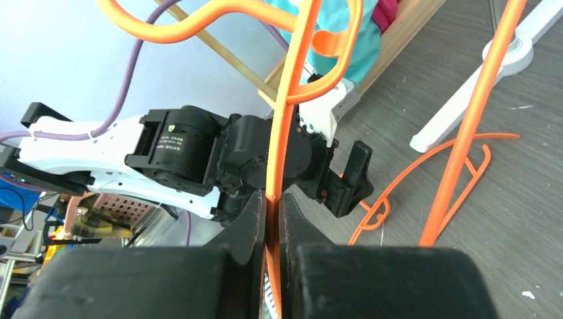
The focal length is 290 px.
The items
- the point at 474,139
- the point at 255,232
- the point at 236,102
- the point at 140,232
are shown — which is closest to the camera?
the point at 255,232

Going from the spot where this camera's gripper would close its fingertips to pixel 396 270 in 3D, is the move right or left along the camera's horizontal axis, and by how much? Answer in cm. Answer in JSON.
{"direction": "right", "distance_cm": 1.7}

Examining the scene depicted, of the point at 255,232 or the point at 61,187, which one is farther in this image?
the point at 61,187

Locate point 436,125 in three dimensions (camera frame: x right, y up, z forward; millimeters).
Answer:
(242, 57, 435)

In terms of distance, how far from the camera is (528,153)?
0.36m

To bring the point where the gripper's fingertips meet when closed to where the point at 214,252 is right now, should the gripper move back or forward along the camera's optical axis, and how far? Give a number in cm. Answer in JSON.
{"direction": "back", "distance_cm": 11.5}

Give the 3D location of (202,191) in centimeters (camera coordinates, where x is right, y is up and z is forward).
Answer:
(-7.7, -2.9, 29.5)

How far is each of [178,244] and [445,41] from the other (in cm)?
75.8

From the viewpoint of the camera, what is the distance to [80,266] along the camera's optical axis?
0.03 meters

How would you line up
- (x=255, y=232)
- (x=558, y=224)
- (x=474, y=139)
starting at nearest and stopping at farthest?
(x=255, y=232), (x=558, y=224), (x=474, y=139)

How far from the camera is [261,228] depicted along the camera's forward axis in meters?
0.10

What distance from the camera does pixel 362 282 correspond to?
3.2 cm

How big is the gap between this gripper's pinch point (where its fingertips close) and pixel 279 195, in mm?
25

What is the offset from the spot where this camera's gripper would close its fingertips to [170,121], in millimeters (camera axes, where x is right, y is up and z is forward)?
(-103, 59, 133)

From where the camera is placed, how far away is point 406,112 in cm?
49.9

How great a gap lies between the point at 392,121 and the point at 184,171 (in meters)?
0.39

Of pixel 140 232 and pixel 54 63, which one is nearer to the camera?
pixel 54 63

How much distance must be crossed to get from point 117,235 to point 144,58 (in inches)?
22.73

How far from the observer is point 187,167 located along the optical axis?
267 mm

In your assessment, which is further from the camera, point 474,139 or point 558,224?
point 474,139

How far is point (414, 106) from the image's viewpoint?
493 millimetres

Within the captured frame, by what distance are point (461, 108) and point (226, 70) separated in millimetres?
503

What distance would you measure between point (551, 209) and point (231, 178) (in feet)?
1.21

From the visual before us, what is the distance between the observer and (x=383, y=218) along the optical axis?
440 mm

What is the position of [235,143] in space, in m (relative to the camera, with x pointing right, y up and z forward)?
(-0.035, 0.016, 0.239)

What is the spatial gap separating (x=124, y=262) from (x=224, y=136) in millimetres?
258

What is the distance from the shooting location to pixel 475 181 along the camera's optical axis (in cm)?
38.8
